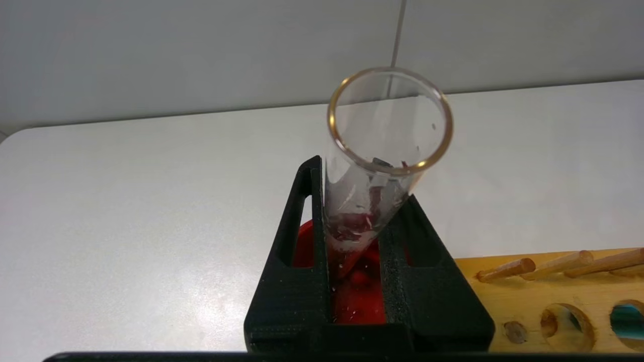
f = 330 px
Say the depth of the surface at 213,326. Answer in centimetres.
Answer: 25
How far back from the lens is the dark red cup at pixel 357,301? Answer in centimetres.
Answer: 23
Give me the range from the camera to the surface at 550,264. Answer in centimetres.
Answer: 19
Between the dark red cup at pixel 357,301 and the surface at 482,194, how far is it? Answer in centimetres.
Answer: 14
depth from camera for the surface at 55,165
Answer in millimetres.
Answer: 322
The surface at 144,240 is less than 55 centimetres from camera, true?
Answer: yes
